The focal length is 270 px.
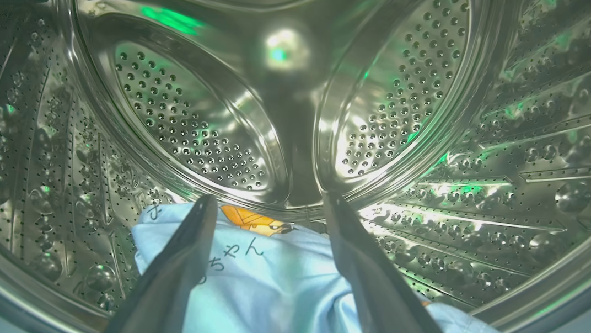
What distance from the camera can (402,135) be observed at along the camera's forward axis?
0.351 metres

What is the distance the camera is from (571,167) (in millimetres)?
220

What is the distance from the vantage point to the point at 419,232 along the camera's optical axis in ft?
1.066

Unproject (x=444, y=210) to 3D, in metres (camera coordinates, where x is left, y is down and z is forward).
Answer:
(-0.164, 0.048, 0.311)

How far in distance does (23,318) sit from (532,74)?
0.414 meters

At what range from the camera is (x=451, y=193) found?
311 mm

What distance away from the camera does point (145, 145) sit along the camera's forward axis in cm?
33.4

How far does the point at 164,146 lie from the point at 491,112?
37.8 cm

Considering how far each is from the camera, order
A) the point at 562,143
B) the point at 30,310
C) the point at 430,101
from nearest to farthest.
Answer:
the point at 30,310, the point at 562,143, the point at 430,101

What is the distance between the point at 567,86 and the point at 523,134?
0.167 ft

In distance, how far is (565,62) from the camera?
0.222 metres

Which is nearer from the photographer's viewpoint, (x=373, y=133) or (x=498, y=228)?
(x=498, y=228)

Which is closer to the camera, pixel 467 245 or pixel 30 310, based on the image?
pixel 30 310

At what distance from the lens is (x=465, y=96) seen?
11.89 inches

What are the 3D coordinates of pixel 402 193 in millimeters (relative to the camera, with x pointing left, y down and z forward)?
(-140, 35, 367)

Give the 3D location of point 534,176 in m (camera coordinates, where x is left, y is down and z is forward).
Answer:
(-0.209, 0.009, 0.245)

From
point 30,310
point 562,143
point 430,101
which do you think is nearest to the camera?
point 30,310

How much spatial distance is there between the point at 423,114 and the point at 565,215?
0.535ft

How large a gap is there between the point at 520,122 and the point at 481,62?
73 mm

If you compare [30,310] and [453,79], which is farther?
[453,79]

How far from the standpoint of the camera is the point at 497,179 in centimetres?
27.3

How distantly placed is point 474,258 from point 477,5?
24.4cm

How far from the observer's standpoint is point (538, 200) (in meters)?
0.236
